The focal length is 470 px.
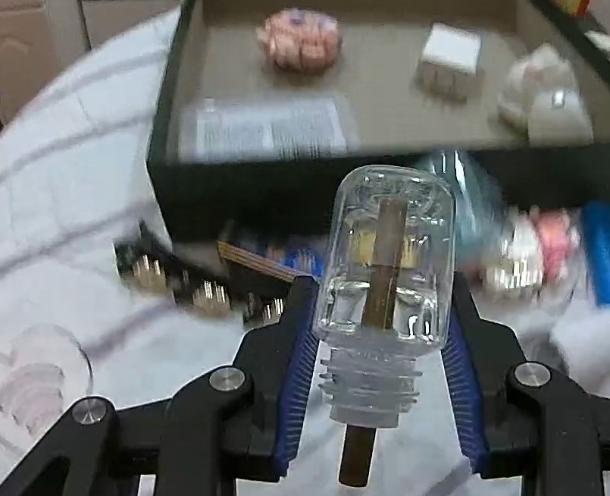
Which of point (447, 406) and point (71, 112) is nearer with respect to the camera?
point (447, 406)

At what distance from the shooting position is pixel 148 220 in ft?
0.743

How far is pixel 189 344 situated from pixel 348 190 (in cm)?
11.2

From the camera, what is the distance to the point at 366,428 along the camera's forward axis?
10.5 cm

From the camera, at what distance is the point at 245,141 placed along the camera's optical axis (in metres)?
0.216

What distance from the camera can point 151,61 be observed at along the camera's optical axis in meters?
0.306

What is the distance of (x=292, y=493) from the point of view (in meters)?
0.156

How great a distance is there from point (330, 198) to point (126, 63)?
0.680ft

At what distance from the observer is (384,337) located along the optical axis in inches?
4.06

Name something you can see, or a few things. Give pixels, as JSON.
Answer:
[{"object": "clear glass bottle", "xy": [385, 262]}]

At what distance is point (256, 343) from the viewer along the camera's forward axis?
0.324 feet

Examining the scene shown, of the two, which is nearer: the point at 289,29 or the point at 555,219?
the point at 555,219

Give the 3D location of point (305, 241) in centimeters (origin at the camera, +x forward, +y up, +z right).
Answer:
(22.2, 0.3, 0.0)

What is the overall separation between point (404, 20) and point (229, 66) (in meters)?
0.159

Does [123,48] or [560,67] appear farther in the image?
[123,48]

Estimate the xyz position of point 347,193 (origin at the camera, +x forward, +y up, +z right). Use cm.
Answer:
(11.3, 1.3, 1.0)

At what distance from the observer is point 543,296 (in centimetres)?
20.7
